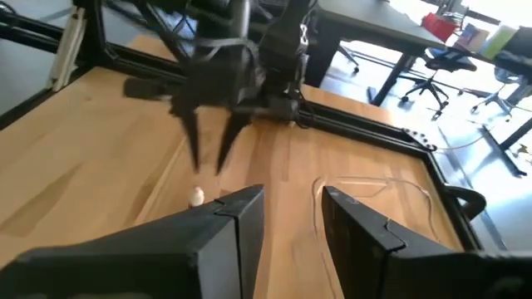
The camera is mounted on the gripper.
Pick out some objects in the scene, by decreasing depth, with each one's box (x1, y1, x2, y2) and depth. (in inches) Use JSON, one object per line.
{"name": "black office chair", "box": [399, 47, 476, 117], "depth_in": 95.9}
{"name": "red bin", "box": [421, 12, 458, 42], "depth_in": 72.7}
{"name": "gray desk", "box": [306, 0, 445, 105], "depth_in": 32.1}
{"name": "clear plastic container", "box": [313, 176, 440, 243], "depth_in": 18.9}
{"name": "small white object", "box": [189, 186, 204, 208], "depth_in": 13.5}

